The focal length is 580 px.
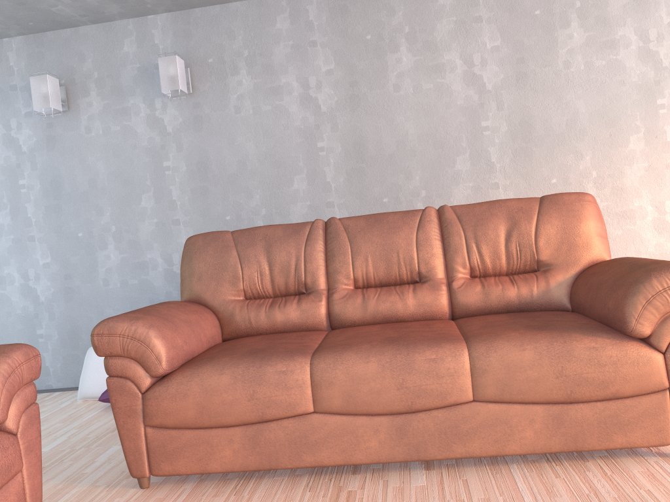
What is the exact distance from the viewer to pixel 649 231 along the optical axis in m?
3.57

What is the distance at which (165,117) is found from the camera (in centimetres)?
389

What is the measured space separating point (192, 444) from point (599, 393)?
1.44 meters

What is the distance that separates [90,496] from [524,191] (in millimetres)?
2875

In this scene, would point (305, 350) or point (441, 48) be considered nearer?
point (305, 350)

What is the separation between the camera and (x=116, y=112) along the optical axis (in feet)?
12.9

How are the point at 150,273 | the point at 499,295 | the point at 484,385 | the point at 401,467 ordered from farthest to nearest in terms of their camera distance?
the point at 150,273, the point at 499,295, the point at 401,467, the point at 484,385

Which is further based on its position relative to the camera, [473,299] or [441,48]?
[441,48]

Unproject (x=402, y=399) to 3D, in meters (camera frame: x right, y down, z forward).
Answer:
(0.23, 0.52, 2.01)

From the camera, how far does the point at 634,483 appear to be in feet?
5.94

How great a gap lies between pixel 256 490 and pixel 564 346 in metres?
1.18

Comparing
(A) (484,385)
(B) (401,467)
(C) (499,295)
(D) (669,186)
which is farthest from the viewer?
(D) (669,186)

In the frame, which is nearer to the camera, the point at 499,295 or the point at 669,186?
the point at 499,295

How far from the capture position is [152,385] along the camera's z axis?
217cm

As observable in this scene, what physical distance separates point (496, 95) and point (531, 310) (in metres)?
1.65

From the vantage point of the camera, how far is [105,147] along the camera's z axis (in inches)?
155

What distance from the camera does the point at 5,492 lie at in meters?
1.76

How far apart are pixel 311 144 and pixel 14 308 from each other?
2.38 metres

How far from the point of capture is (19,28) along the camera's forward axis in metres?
3.86

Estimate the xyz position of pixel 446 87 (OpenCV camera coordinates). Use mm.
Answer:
(706, -1034, 3674)

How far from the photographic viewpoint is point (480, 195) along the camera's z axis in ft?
12.1

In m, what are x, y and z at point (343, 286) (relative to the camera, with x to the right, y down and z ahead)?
(0.04, 0.17, 2.72)

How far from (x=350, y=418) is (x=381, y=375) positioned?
0.20m
